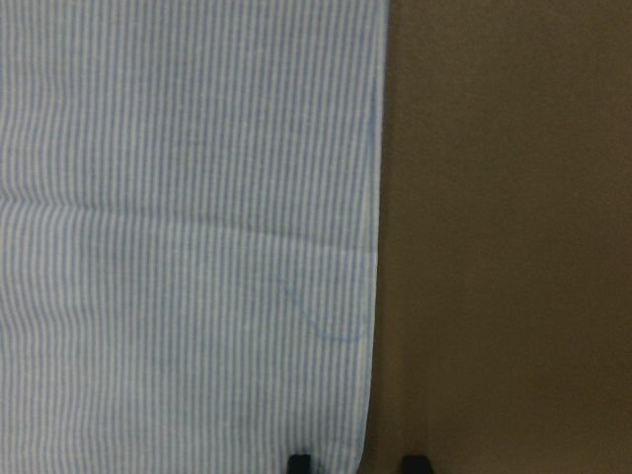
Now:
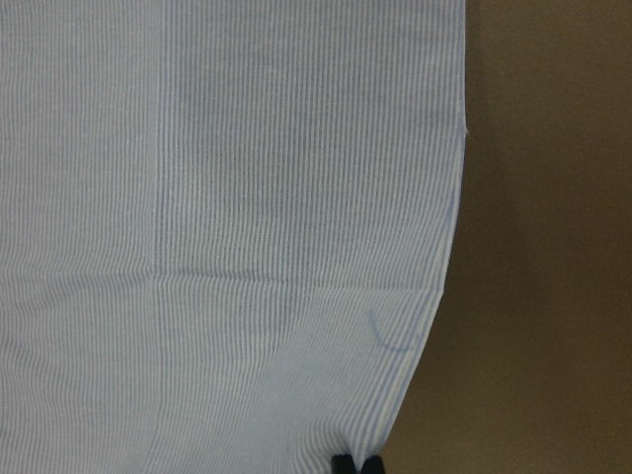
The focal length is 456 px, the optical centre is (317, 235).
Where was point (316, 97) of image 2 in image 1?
out of view
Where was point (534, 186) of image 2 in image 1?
[493, 67]
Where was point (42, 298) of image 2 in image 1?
out of view
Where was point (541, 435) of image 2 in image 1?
[475, 446]
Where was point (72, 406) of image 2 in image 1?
out of view
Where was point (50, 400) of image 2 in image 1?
out of view
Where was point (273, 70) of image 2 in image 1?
out of view
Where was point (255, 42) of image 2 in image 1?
out of view
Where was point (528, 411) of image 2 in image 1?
[459, 411]
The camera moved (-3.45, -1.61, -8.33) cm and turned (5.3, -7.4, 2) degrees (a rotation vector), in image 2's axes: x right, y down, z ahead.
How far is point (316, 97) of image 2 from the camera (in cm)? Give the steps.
In image 1: out of view, so can't triangulate
Estimated depth ≈ 22.4 cm
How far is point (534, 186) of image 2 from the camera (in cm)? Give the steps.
In image 1: (493, 67)
Lens distortion: small
With the camera's turn undone = (493, 67) rotated by (-5.3, 7.4, -2) degrees = (552, 98)
Disparity in y = 98 - 186 = -88 px
Pixels from centre = 98 - 235 = -137 px
Depth = (focal length × move down - pixels from centre × move ahead) / disparity = (456 × (-1.61) - (-137) × (-8.33)) / (-88) = (-734.16 - 1141.21) / (-88) = -1875.37 / (-88) = 21.3 cm
